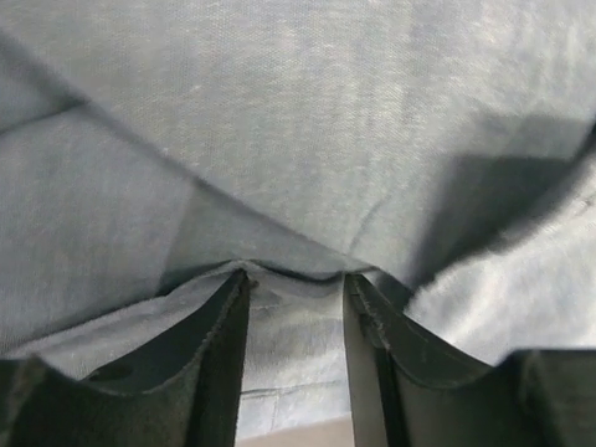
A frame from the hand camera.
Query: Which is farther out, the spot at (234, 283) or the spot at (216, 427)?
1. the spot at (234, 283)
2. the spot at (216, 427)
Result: 1
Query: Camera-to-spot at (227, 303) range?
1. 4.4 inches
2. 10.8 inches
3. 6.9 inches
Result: 1
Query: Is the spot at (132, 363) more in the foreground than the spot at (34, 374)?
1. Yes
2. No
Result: 2
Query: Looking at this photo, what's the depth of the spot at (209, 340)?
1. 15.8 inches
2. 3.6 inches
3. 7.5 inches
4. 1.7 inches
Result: 2
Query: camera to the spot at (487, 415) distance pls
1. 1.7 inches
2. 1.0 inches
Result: 1
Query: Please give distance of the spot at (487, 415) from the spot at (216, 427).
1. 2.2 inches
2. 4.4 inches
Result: 1
